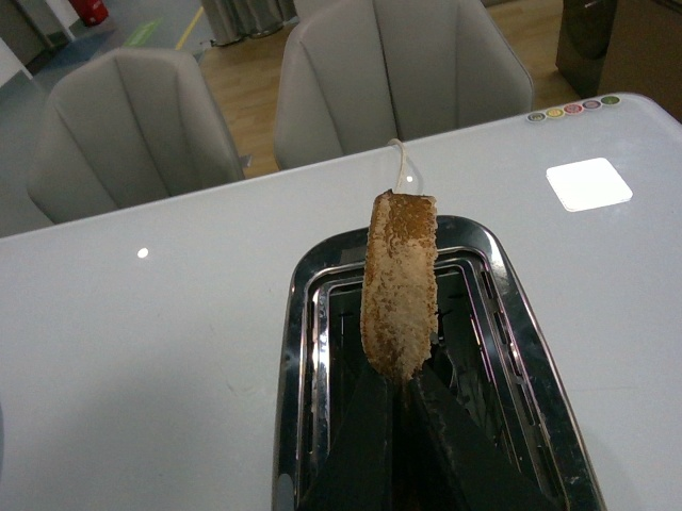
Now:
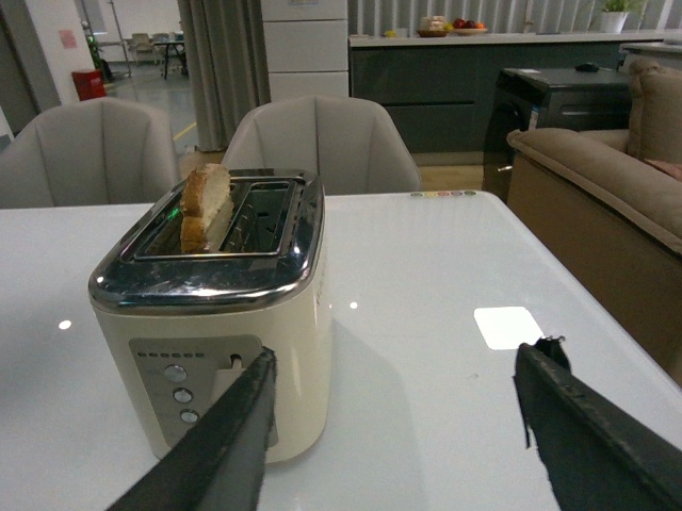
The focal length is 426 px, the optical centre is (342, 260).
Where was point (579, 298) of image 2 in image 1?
out of view
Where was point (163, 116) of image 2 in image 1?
[190, 61]
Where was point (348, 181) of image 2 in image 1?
[431, 98]
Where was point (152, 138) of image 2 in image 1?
[187, 95]
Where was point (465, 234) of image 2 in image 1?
[626, 180]
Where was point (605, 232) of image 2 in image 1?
out of view
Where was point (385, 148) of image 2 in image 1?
[477, 47]
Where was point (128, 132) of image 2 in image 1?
[156, 92]
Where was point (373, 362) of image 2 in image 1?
hidden
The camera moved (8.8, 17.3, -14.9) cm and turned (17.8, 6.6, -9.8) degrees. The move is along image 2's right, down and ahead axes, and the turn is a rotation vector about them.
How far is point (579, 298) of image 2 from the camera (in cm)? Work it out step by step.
In image 1: out of view, so can't triangulate
Depth by eye: about 56.0 cm
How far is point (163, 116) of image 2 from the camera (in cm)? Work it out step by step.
In image 1: (190, 61)
Lens distortion: small
Without the rotation = (190, 61) rotated by (-17.8, -6.6, 9.8) degrees = (174, 176)
Disparity in y = 176 - 116 = 60 px
Pixels from centre = 176 - 260 = -84 px
Depth = (focal length * move down - pixels from centre * move ahead) / disparity = (426 * 17.3 - (-84) * (-14.9)) / 60 = (7369.8 - 1251.6) / 60 = 6118.2 / 60 = 102.0 cm
